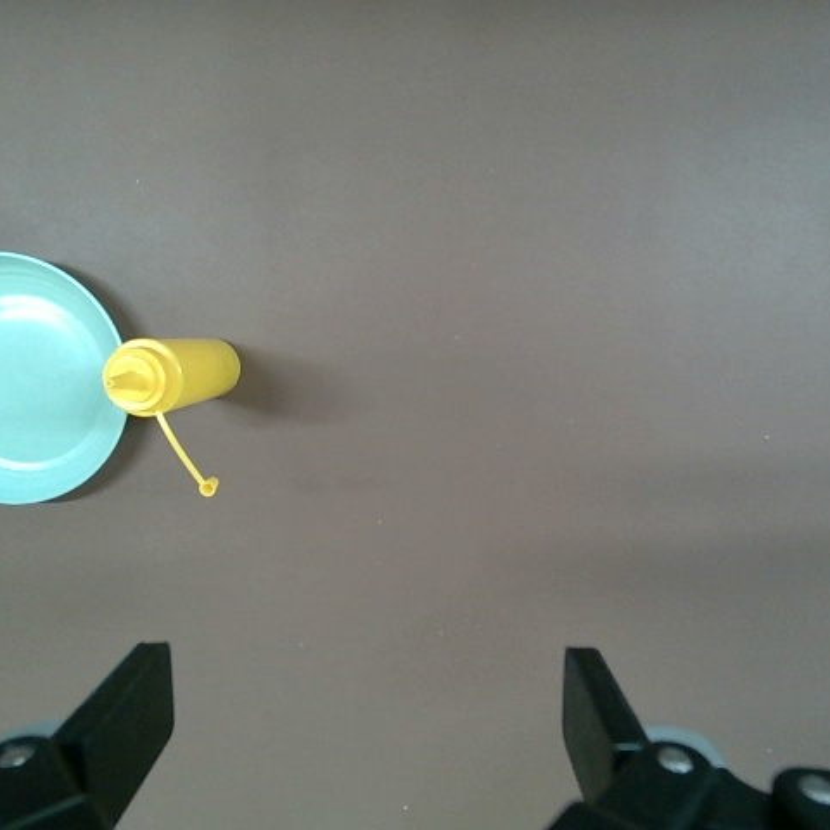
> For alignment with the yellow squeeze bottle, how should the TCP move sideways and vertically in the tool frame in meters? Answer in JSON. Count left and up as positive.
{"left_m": 0.142, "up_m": 0.055}
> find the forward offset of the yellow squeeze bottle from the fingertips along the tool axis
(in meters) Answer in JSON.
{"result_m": 0.239}
